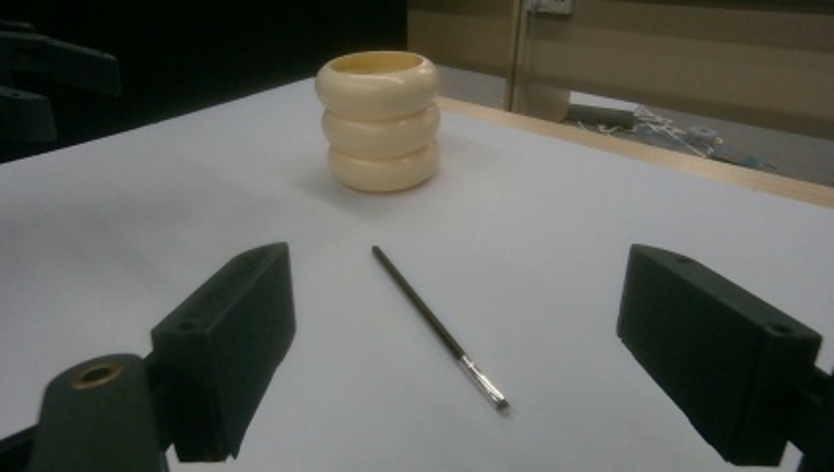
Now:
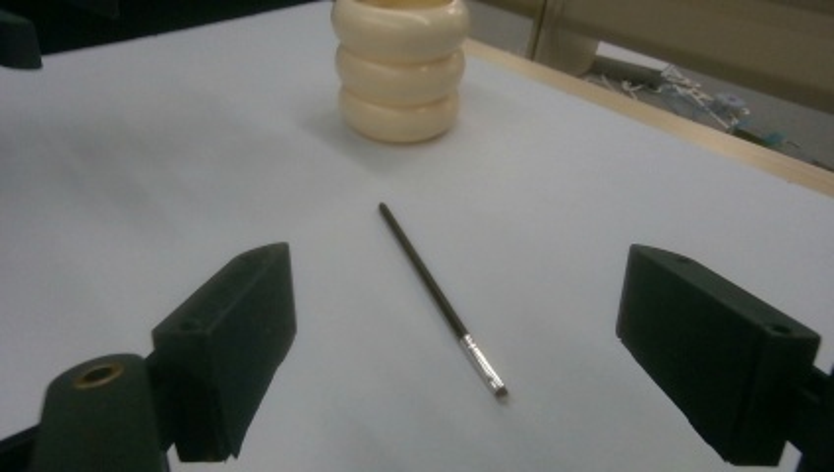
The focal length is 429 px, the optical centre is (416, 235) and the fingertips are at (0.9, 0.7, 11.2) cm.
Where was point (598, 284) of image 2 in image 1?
[592, 300]
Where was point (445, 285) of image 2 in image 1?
[439, 313]
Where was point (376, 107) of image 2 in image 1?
[362, 161]
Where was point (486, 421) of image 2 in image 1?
[490, 434]
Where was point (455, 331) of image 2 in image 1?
[452, 353]
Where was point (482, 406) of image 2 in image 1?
[484, 419]
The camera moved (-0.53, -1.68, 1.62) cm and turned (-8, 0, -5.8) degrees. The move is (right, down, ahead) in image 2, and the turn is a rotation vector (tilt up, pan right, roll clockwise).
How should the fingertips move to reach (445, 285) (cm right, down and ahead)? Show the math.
In image 1: (439, 313)
Lens distortion: small
With the camera's turn undone = (439, 313) rotated by (8, 0, 5.8) degrees = (434, 254)
Parallax in y = 254 - 285 = -31 px
Pixels from centre = 254 - 235 = 19 px
Depth = (focal length · move down - pixels from centre · move ahead) / parallax = (429 · (-1.68) - 19 · 1.62) / (-31) = (-720.72 - 30.78) / (-31) = -751.5 / (-31) = 24.2 cm
Right of the camera = (x - centre x) · depth / focal length = (445 - 416) · 24.2 / 429 = 1.6 cm
Down from the camera = (y - centre y) · depth / focal length = (285 - 235) · 24.2 / 429 = 2.8 cm
From the fingertips = (right, down, depth) - fingertips = (1.6, 2.8, 24.2) - (0.9, 0.7, 11.2) = (0.7, 2.1, 13.0) cm
If I closed now, would that point be between the fingertips? no
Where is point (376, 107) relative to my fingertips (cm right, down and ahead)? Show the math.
In image 1: (362, 161)
Lens distortion: small
With the camera's turn undone = (362, 161) rotated by (8, 0, 5.8) degrees = (371, 92)
Parallax in y = 92 - 107 = -15 px
Pixels from centre = 92 - 235 = -143 px
Depth = (focal length · move down - pixels from centre · move ahead) / parallax = (429 · (-1.68) - (-143) · 1.62) / (-15) = (-720.72 - (-231.66)) / (-15) = -489.06 / (-15) = 32.6 cm
Right of the camera = (x - centre x) · depth / focal length = (376 - 416) · 32.6 / 429 = -3.0 cm
Down from the camera = (y - centre y) · depth / focal length = (107 - 235) · 32.6 / 429 = -9.7 cm
From the fingertips = (right, down, depth) - fingertips = (-3.0, -9.7, 32.6) - (0.9, 0.7, 11.2) = (-3.9, -10.4, 21.4) cm
If I closed now, would that point be between the fingertips? no
